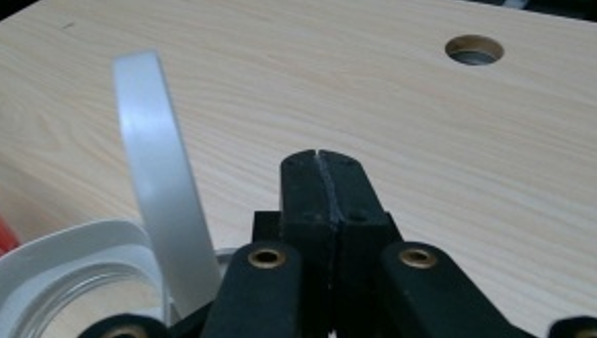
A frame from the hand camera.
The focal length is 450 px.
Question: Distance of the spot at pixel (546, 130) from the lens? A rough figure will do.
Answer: 33 cm

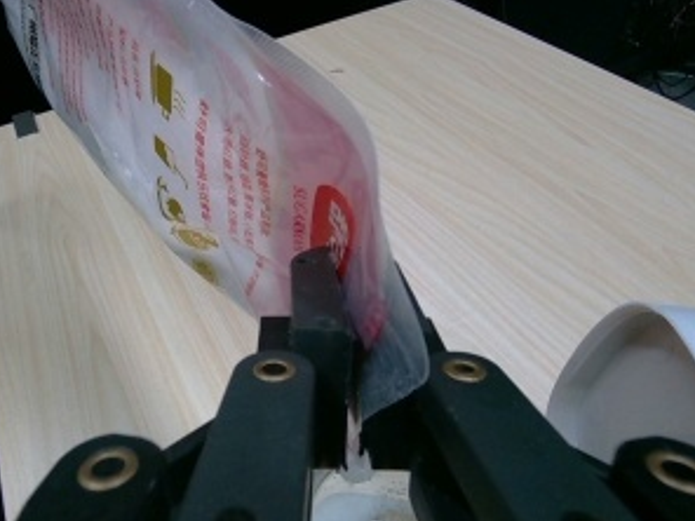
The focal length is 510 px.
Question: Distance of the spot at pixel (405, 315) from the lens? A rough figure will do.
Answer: 8 cm

